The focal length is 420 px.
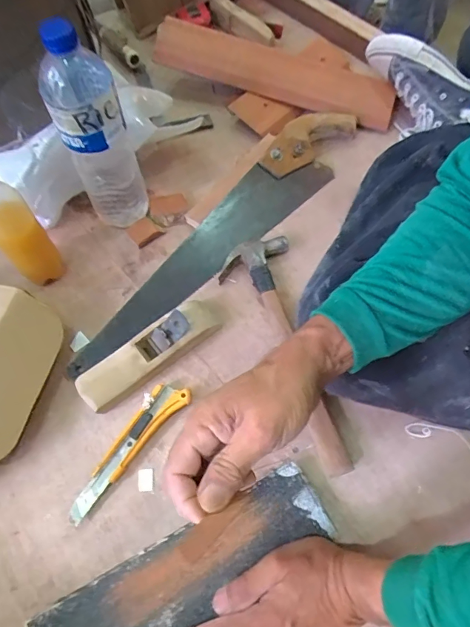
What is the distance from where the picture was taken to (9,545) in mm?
437

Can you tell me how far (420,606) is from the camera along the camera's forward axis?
0.991 ft

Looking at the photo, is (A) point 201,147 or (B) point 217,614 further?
(A) point 201,147

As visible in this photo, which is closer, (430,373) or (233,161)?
(430,373)

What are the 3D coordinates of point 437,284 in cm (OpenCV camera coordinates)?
(17.3, -2.4, 36.0)

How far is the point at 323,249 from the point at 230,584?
413mm

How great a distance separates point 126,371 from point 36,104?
35.7cm

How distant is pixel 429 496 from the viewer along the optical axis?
0.45 metres

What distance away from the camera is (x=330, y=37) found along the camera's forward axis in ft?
2.57

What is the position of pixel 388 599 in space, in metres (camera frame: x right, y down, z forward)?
(0.121, 0.223, 0.330)

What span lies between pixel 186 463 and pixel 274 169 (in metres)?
0.47

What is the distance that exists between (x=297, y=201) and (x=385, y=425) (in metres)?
0.34

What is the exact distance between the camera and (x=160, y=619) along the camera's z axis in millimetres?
392

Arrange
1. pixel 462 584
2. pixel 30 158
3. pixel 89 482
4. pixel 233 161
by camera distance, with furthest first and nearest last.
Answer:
pixel 233 161 → pixel 30 158 → pixel 89 482 → pixel 462 584

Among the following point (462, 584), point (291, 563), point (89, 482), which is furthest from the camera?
point (89, 482)

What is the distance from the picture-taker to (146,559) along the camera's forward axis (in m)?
0.41

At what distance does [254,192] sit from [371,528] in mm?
444

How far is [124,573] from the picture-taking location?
1.345ft

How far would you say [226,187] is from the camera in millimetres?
630

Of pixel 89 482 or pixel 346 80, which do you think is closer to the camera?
pixel 89 482

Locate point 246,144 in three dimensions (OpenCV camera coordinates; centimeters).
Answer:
(1.8, -26.6, 66.9)

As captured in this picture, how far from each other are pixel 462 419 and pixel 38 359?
1.481ft

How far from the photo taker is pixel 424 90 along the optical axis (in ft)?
2.08
